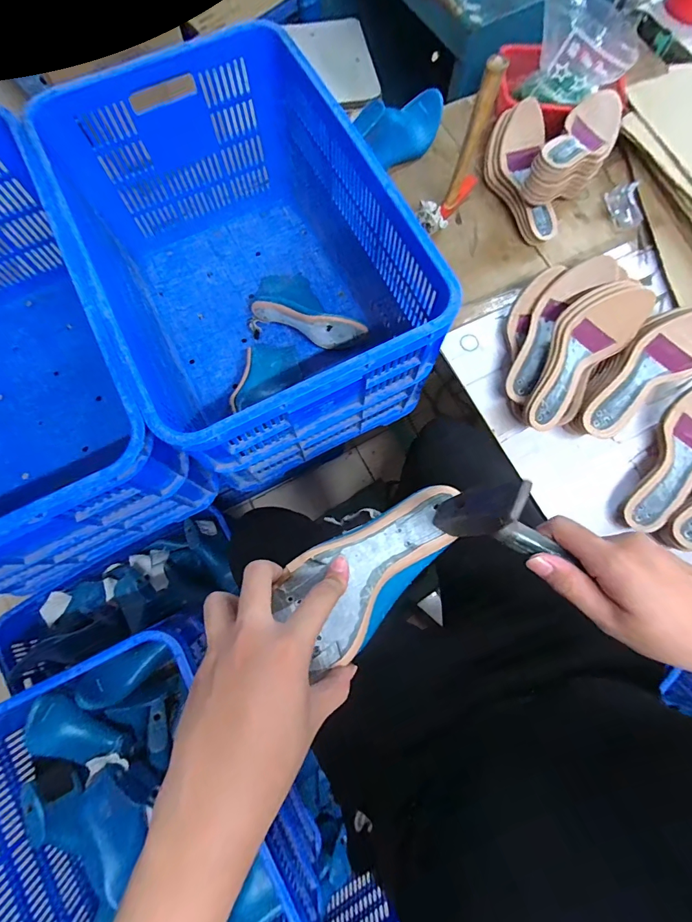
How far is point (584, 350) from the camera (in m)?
0.55
